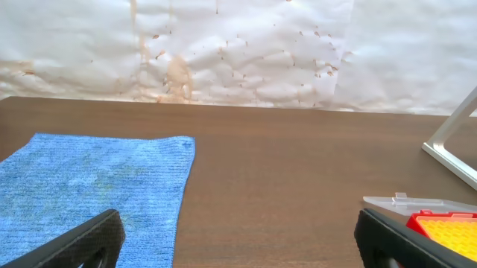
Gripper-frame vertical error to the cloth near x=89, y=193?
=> Shift 14.5 cm down.
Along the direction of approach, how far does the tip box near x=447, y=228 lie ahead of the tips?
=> 11.7 cm more.
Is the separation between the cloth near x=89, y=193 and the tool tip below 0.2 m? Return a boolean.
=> false
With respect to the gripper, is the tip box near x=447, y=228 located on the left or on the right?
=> Confirmed: right.
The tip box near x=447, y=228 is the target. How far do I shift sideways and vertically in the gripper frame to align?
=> Move 20.8 cm right and 11.7 cm down.
